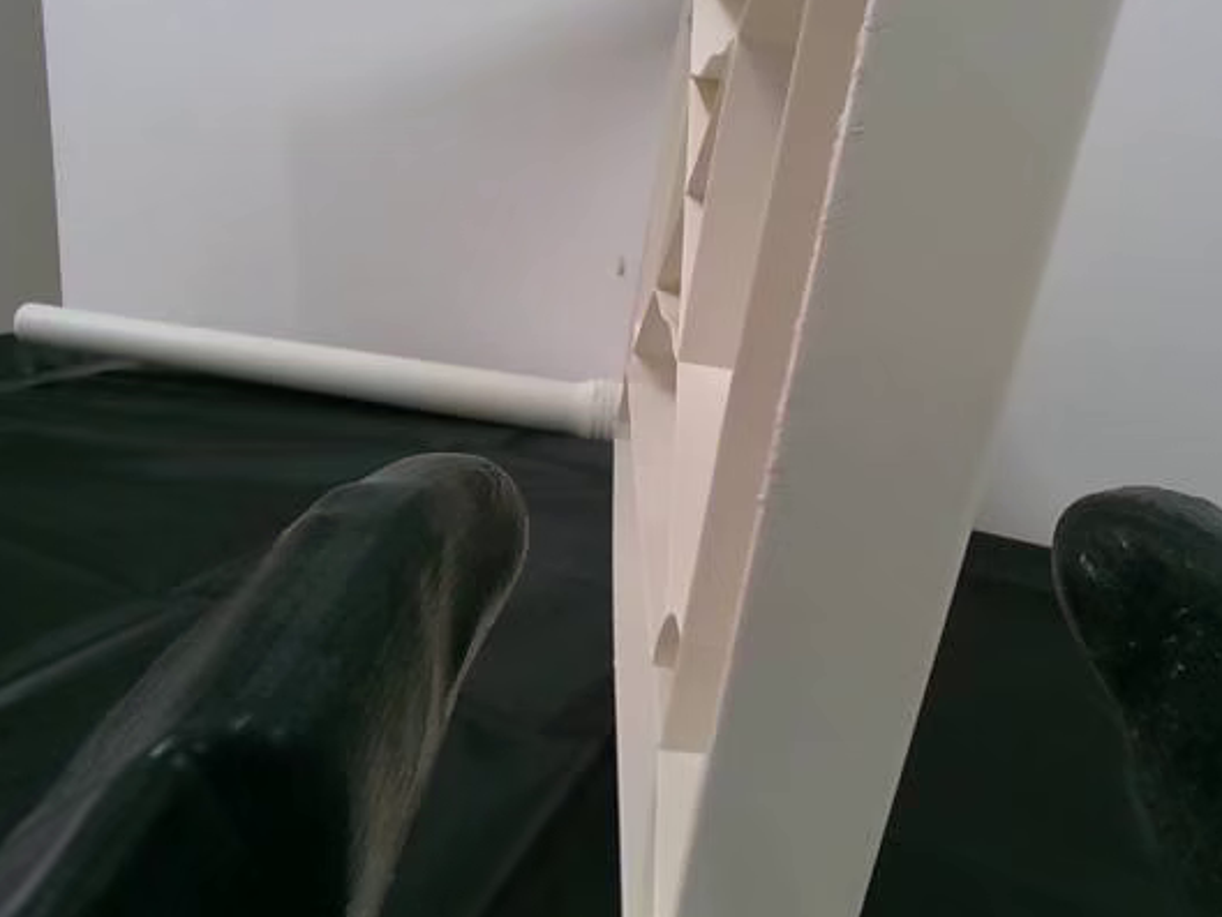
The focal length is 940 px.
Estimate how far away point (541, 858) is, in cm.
27.3
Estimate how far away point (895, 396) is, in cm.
11.1
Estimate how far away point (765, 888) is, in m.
0.13
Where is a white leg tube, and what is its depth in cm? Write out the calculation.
Position in the image: (405, 382)
Endpoints: (15, 330), (615, 411)
Size in the image = sqrt((615 - 15)**2 + (411 - 330)**2) = 605 px
True size ~ 43.0 cm
Distance from the camera = focal length * true size / size in the image = 940 * 43.0 / 605 = 66.8 cm
